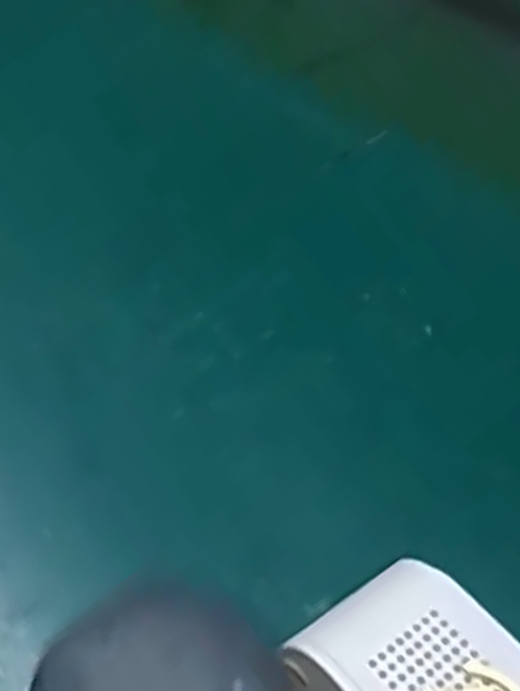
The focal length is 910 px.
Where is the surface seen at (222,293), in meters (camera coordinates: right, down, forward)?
(-0.017, -0.023, 0.410)

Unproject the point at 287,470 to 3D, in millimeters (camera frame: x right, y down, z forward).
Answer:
(10, 50, 366)

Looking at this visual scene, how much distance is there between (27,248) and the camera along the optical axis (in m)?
0.903

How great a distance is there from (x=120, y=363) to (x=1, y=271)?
54.6cm

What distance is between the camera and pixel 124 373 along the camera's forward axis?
1.287 feet

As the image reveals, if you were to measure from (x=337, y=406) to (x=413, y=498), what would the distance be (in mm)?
49

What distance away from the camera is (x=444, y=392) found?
39.7cm

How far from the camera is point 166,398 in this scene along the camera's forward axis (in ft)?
1.262

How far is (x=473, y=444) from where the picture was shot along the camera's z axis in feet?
1.245

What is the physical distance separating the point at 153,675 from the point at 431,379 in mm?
312

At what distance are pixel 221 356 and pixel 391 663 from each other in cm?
20.1

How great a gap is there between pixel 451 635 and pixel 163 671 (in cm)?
13.1

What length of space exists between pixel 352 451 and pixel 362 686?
0.554ft

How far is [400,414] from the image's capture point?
15.12 inches

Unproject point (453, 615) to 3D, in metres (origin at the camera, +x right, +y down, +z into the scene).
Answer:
(0.045, 0.064, 0.221)

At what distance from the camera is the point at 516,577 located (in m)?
0.342

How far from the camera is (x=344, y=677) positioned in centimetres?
20.8

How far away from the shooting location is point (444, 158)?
0.551m
